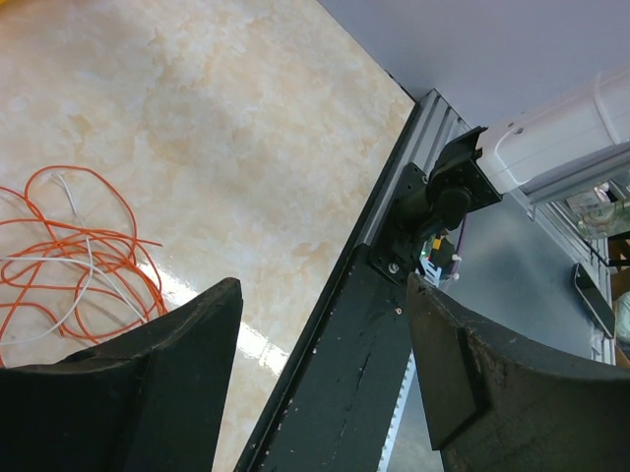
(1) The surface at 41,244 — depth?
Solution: 11.3 in
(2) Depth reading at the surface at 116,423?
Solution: 2.4 in
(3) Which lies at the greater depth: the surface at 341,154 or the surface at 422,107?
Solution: the surface at 422,107
